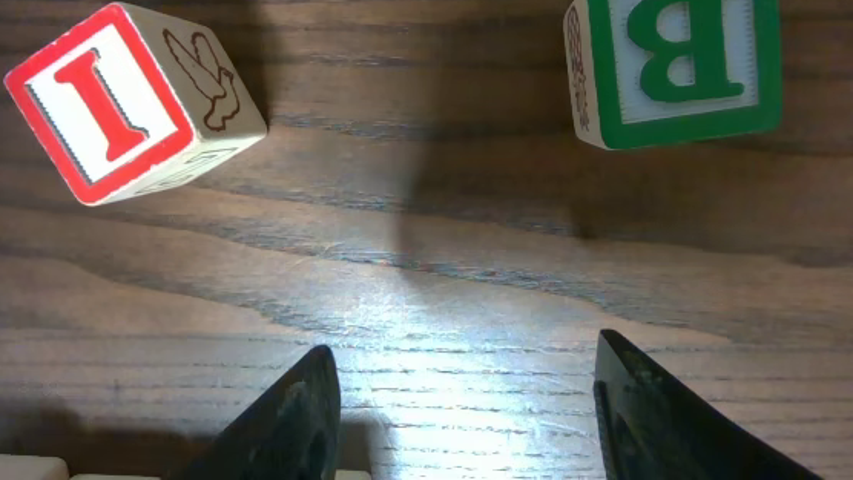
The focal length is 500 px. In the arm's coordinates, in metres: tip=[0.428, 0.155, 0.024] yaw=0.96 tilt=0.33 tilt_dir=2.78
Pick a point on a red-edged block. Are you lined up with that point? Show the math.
Red-edged block: at (131, 95)
Going straight down, the gripper lands at: (462, 324)
Gap right in the image ≈ -0.061 m
Gap up in the image ≈ 0.054 m
Image right, in the arm's axes = (cos(yaw), sin(yaw)) = (cos(0.96), sin(0.96)) = (0.574, 0.819)
Image up, in the arm's axes = (-sin(yaw), cos(yaw)) = (-0.819, 0.574)
Move = gap right × image right + gap up × image up = -0.061 × (0.574, 0.819) + 0.054 × (-0.819, 0.574) = (-0.079, -0.019) m
New position = tip + move = (0.428, 0.155) + (-0.079, -0.019) = (0.349, 0.136) m
Distance to move = √((-0.079)² + (-0.019)²) = 0.081 m
Lined up (within 0.02 m)? 0.081 ≥ 0.02, so no
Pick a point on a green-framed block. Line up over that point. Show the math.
Green-framed block: at (669, 22)
Going straight down, the gripper lands at: (462, 324)
Gap right in the image ≈ 0.037 m
Gap up in the image ≈ 0.066 m
Image right, in the arm's axes = (cos(yaw), sin(yaw)) = (cos(0.96), sin(0.96)) = (0.574, 0.819)
Image up, in the arm's axes = (-sin(yaw), cos(yaw)) = (-0.819, 0.574)
Move = gap right × image right + gap up × image up = 0.037 × (0.574, 0.819) + 0.066 × (-0.819, 0.574) = (-0.033, 0.068) m
New position = tip + move = (0.428, 0.155) + (-0.033, 0.068) = (0.395, 0.223) m
Distance to move = √((-0.033)² + 0.068²) = 0.076 m
Lined up before moving (within 0.02 m)? 0.076 ≥ 0.02, so no
